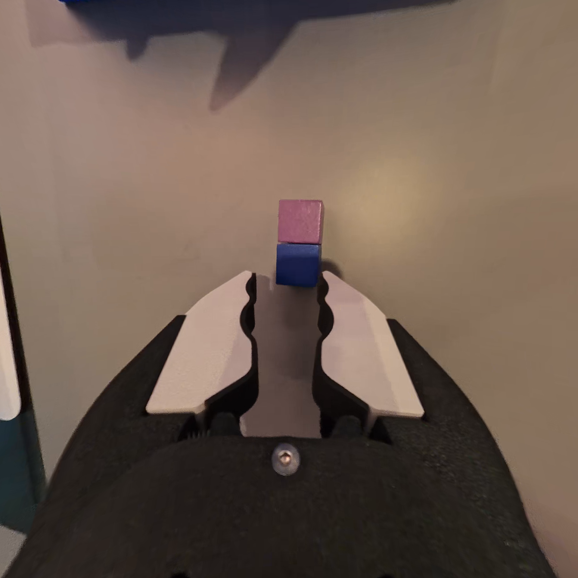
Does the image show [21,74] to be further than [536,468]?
Yes

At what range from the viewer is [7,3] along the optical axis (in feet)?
0.60

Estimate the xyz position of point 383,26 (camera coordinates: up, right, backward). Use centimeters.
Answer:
(14.8, 5.4, -13.7)

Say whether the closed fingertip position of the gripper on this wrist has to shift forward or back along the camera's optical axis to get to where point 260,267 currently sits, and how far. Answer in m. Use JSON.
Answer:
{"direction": "forward", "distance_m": 0.032}

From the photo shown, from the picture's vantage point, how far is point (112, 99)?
0.18 metres

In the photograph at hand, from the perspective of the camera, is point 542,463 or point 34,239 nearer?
point 542,463

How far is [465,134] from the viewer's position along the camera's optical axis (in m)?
0.14

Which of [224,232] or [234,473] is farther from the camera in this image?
[224,232]

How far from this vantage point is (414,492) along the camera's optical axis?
0.04m

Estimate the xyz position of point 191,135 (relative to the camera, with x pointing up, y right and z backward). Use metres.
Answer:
(0.108, -0.069, -0.171)

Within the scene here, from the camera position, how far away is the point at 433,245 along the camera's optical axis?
15.0 cm

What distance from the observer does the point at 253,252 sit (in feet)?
0.57

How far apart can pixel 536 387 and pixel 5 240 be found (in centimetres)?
43.3

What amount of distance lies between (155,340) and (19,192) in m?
0.25

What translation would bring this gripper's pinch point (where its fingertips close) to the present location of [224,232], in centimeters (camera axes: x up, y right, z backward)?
(3.4, -4.6, -3.3)

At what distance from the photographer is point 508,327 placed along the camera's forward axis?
0.15 metres

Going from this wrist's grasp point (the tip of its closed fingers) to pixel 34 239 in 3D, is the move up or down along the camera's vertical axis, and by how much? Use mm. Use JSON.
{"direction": "up", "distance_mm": 37}

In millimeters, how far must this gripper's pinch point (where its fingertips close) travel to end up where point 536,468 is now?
203

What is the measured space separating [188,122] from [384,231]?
0.505ft

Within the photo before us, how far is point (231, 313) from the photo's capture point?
0.310 feet

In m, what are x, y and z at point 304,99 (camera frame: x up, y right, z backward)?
(0.118, 0.010, -0.152)

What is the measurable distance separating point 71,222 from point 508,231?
317mm

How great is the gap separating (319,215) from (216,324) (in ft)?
0.28

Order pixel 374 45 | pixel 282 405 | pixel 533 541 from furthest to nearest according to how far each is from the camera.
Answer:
pixel 282 405 > pixel 374 45 > pixel 533 541

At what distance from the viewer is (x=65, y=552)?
0.124ft

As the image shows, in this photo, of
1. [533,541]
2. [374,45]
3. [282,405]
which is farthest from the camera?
[282,405]

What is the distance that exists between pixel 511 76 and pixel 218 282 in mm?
211
